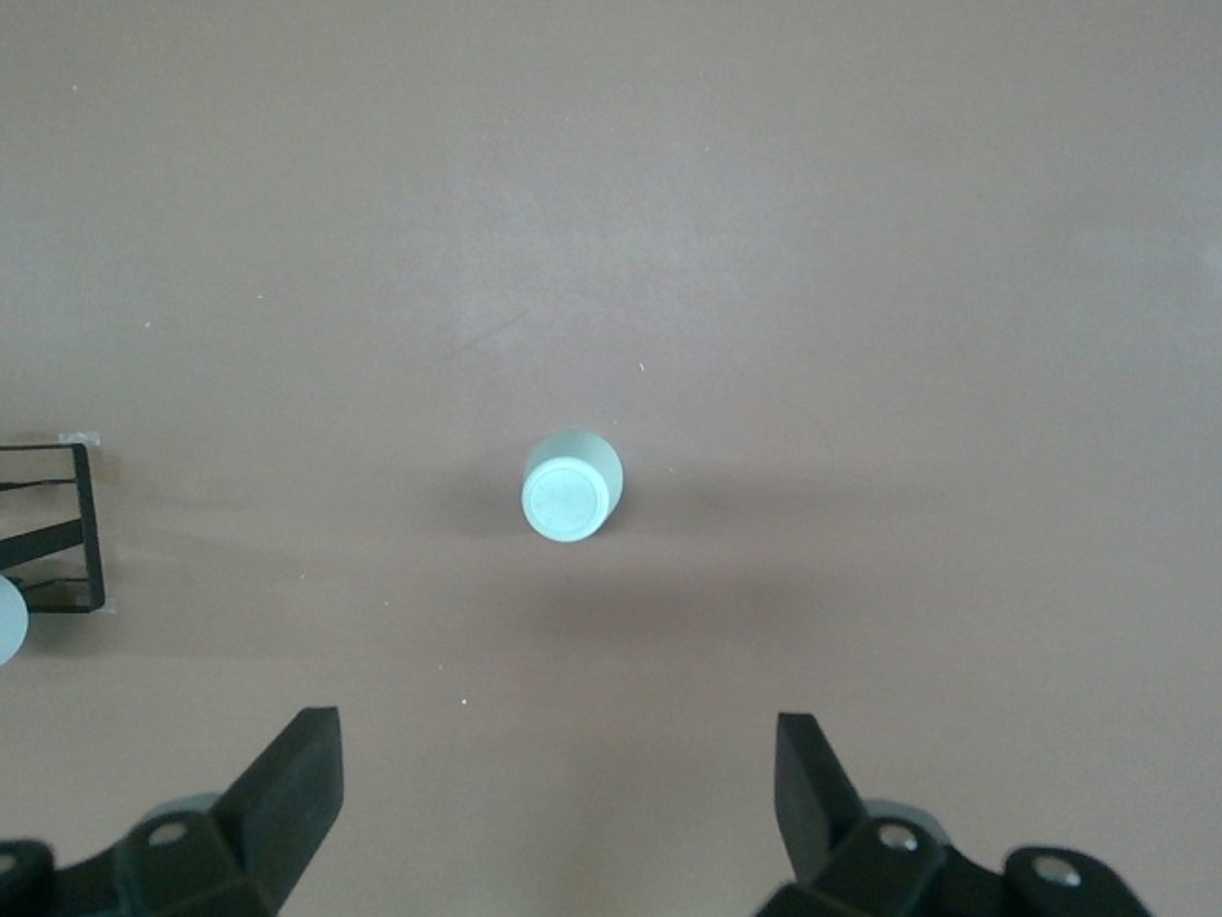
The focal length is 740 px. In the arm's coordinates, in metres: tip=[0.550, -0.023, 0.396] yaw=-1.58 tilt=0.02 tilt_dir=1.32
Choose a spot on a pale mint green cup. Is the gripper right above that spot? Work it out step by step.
Pale mint green cup: pixel (569, 493)
Going straight down, the gripper lands at: (604, 498)
Offset right in the image: about -0.022 m
Offset up in the image: about 0.004 m
Image right, in the arm's axes = (cos(yaw), sin(yaw)) = (cos(-1.58), sin(-1.58)) = (-0.009, -1.000)
Image up, in the arm's axes = (-sin(yaw), cos(yaw)) = (1.000, -0.009)
Move = offset right * image right + offset up * image up = -0.022 * (-0.009, -1.000) + 0.004 * (1.000, -0.009) = (0.004, 0.022) m
Goal = tip + move = (0.550, -0.023) + (0.004, 0.022) = (0.554, -0.001) m
Length of the move = sqrt(0.004^2 + 0.022^2) = 0.022 m
Lined up (within 0.02 m)? 0.022 >= 0.02, so no
